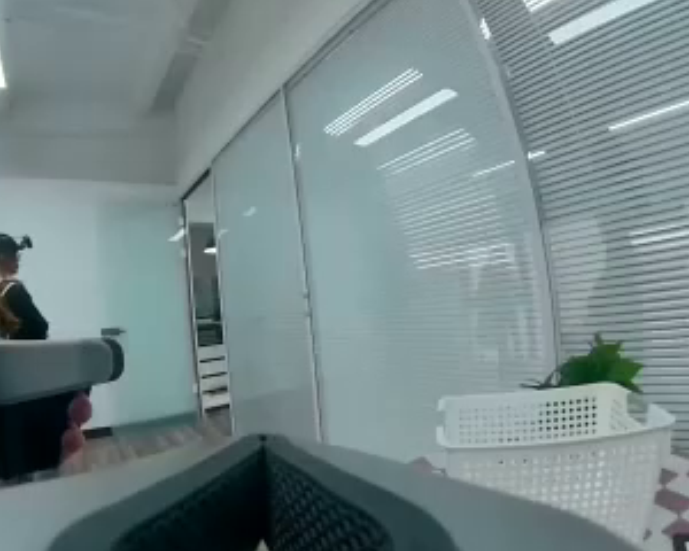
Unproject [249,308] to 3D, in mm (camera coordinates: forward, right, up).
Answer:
(2335, -654, -234)

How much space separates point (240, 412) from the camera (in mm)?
2532

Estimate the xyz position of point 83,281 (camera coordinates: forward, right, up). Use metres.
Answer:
(2.814, -2.542, -0.063)

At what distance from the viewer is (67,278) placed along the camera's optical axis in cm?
271.6

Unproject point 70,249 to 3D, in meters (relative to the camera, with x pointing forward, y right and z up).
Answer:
(2.760, -2.686, 0.266)

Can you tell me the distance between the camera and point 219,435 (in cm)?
297.3

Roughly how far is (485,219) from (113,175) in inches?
143.61

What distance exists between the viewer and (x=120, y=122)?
321.4 centimetres

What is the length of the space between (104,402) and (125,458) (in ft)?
2.448

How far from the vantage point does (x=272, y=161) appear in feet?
6.731

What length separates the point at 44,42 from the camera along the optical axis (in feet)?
6.509

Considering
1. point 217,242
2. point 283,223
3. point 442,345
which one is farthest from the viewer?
point 217,242

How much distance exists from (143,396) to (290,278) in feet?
7.789

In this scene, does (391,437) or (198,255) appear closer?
(391,437)

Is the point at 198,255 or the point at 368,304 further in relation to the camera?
the point at 198,255

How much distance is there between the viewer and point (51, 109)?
2703 mm

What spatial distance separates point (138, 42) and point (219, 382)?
3614 mm

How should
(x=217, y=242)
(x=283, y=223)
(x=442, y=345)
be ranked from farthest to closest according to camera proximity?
(x=217, y=242) > (x=283, y=223) > (x=442, y=345)

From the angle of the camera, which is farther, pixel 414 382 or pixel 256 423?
pixel 256 423

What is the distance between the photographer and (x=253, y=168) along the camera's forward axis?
2.213 m

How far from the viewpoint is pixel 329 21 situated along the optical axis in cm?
157.8

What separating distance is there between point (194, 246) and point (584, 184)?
11.552 ft

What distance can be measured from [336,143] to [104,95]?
3185 mm
